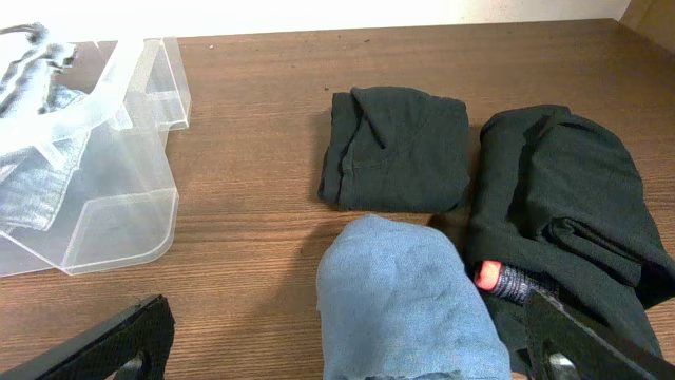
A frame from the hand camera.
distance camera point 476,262 22.0 cm
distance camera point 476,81 44.5 cm
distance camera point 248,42 53.6 cm
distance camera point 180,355 21.5 cm
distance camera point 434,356 14.1 cm
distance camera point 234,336 22.4 cm
